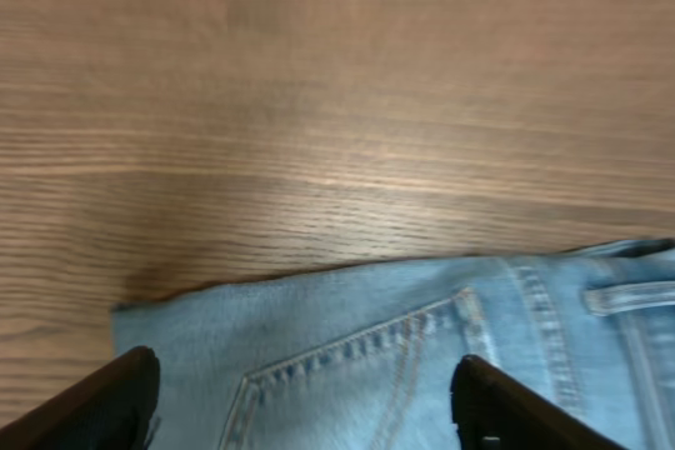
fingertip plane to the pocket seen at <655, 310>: 8.0 cm
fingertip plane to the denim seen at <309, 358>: 8.6 cm
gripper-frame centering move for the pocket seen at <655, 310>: Right 16.2 cm, down 4.5 cm
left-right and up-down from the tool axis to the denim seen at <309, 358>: Right 0.1 cm, down 8.0 cm
